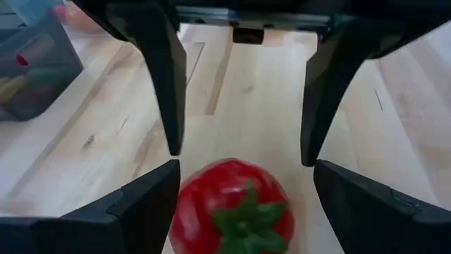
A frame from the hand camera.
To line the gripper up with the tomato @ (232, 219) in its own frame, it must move 18 millimetres down.
